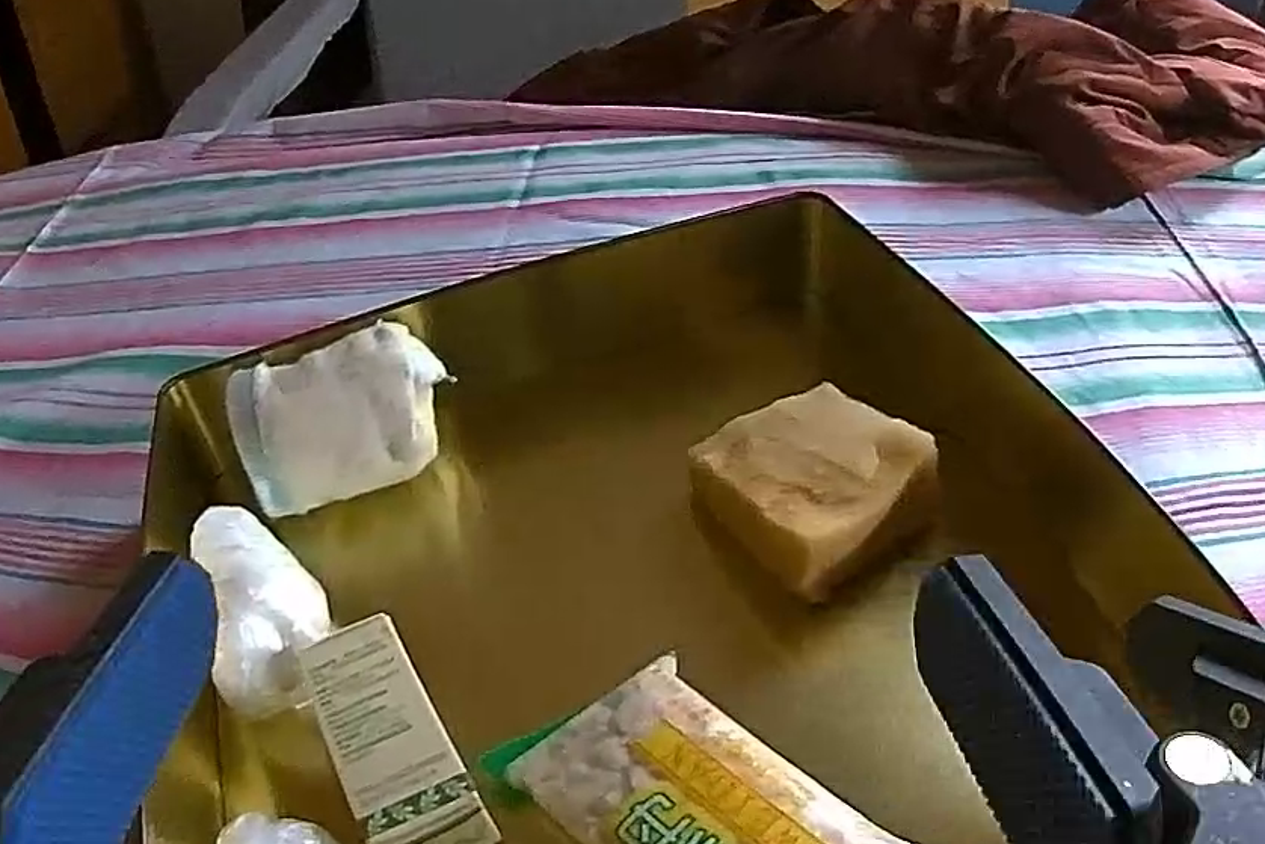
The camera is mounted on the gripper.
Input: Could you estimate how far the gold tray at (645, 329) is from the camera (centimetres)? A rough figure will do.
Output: 38
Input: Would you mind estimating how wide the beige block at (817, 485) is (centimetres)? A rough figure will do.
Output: 7
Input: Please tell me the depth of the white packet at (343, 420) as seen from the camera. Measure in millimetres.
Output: 318
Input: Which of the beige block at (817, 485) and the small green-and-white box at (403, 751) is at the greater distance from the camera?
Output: beige block
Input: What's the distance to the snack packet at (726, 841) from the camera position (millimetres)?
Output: 188
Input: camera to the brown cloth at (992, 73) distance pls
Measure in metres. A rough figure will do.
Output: 0.47
